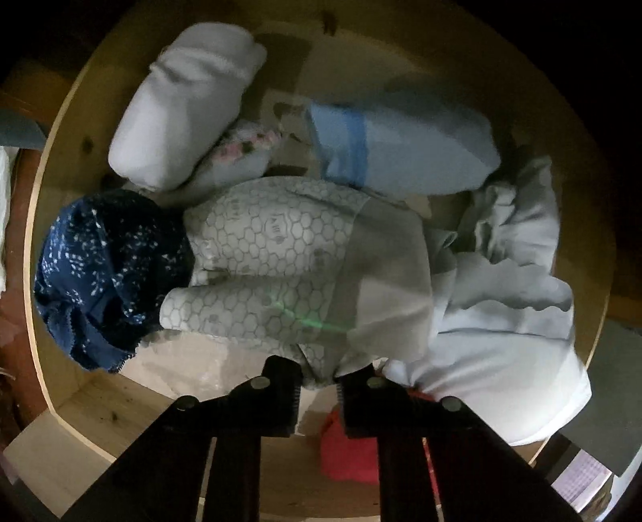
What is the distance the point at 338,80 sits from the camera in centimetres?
11.6

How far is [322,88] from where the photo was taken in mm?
116

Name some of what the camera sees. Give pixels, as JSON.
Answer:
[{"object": "open wooden drawer", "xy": [76, 133]}, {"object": "white roll", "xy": [181, 117]}]

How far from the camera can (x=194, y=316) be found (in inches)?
3.76

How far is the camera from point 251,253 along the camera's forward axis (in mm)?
106

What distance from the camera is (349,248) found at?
10.2 cm

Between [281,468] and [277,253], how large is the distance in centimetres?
17.2

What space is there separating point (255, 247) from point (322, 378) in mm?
61

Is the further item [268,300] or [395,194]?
[395,194]

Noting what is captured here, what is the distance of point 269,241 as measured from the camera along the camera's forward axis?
0.10 metres

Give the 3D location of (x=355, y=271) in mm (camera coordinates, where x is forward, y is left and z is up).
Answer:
(99, -14, 1)

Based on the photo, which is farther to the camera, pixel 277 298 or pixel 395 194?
pixel 395 194

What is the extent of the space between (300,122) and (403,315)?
11.3cm

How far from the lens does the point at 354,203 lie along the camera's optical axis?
0.11 meters

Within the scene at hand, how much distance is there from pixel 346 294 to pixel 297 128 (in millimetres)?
94

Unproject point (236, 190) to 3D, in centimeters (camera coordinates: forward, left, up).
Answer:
(11.3, 4.1, 4.1)

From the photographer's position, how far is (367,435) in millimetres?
60
